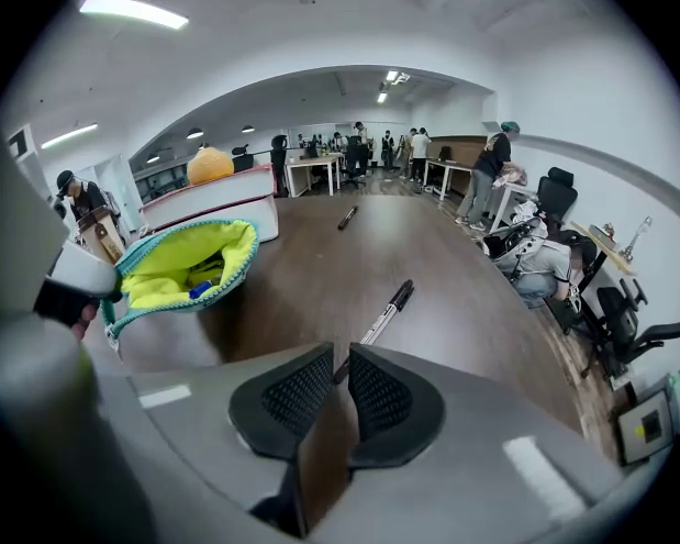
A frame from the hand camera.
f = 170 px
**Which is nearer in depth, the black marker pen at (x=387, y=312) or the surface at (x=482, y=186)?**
The black marker pen at (x=387, y=312) is in front.

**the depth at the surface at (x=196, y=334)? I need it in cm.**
15.6 centimeters or so.

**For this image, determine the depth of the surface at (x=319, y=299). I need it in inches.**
Somewhere near 7.7 inches.

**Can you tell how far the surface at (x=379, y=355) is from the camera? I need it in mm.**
About 88 millimeters from the camera.

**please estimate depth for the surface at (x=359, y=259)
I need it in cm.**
Its depth is about 25.3 centimeters.

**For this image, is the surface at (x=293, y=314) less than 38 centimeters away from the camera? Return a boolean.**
true

